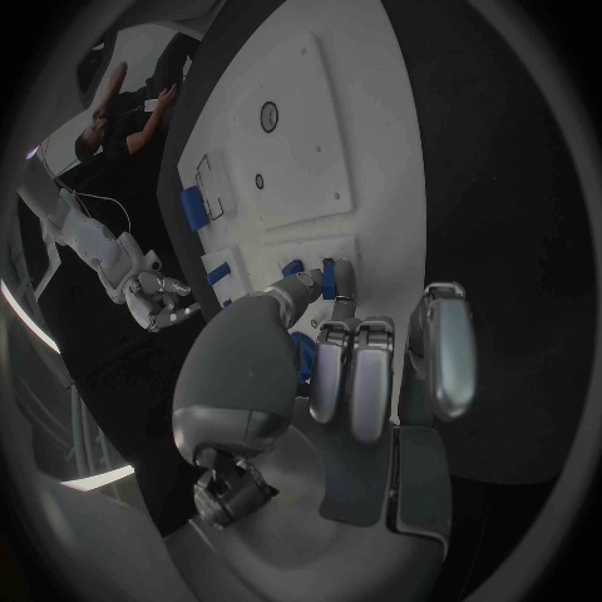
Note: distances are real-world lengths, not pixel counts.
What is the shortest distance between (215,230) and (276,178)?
180 millimetres

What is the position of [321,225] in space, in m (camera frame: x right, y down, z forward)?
(0.015, -0.054, 0.141)

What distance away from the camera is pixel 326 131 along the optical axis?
0.307 feet

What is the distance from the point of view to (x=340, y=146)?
3.71 inches

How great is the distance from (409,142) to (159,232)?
2.613ft

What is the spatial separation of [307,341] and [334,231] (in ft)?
0.417

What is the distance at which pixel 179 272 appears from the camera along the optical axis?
1.934 ft

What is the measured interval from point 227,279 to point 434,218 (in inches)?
11.53

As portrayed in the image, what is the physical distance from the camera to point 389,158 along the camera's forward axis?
8.7 cm

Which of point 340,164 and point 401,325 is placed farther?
point 401,325

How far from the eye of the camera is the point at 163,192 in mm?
389

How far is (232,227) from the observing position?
0.224 meters

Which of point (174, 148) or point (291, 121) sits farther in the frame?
point (174, 148)

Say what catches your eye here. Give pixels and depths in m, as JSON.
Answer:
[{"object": "small blue peg", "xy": [329, 276], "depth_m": 0.133}]

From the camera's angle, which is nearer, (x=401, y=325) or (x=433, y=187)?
(x=433, y=187)

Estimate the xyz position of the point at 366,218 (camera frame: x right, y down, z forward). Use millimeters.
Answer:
(47, -50, 116)

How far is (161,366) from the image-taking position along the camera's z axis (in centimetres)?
61.1

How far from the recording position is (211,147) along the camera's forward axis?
0.176 m
